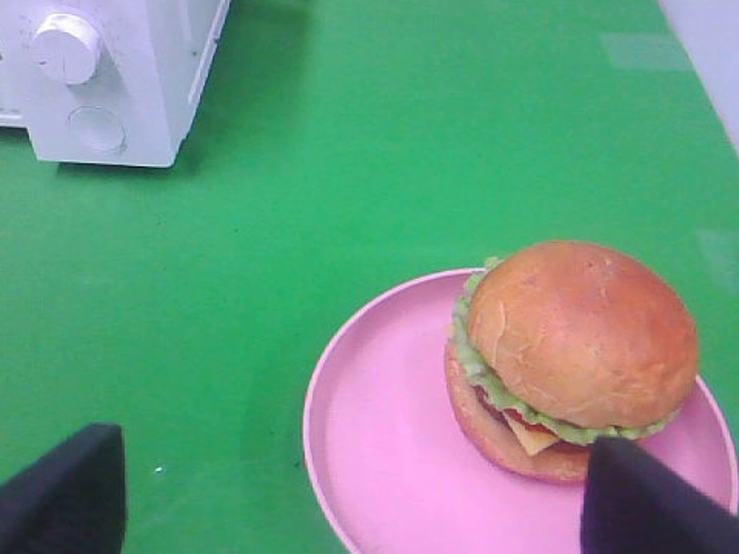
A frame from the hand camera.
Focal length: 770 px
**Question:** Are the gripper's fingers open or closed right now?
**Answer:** The gripper is open, with its two dark fingers spread wide apart.

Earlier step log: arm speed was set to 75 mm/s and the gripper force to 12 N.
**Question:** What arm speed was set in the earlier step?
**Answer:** 75 mm/s

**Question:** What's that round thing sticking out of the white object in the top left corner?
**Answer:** A white knob

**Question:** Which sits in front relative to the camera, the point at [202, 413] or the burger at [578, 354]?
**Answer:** The burger at [578, 354], I think.

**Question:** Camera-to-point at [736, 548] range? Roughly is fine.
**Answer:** Looks like 9 centimeters.

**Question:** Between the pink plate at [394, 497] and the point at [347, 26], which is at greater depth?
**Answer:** It would be the point at [347, 26].

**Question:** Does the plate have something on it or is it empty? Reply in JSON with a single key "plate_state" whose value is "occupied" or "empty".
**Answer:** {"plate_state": "occupied"}

